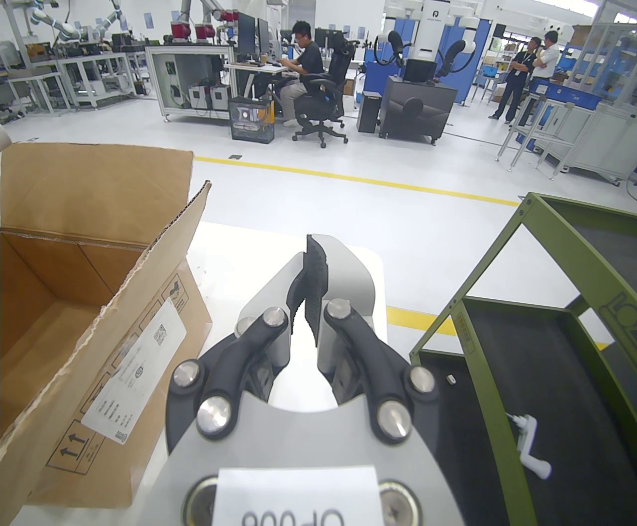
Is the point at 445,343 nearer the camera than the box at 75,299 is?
No
